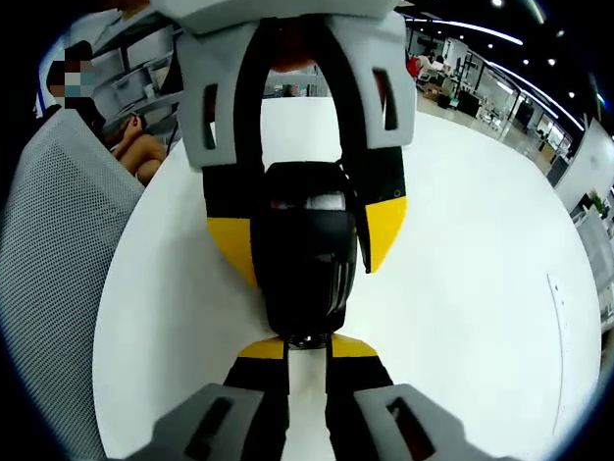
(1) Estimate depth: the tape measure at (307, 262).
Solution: The camera is 0.076 m from the tape measure at (307, 262).
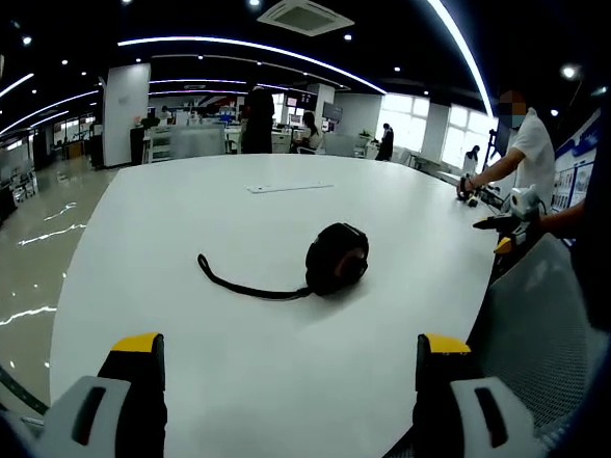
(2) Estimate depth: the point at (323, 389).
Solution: The camera is 0.163 m from the point at (323, 389).
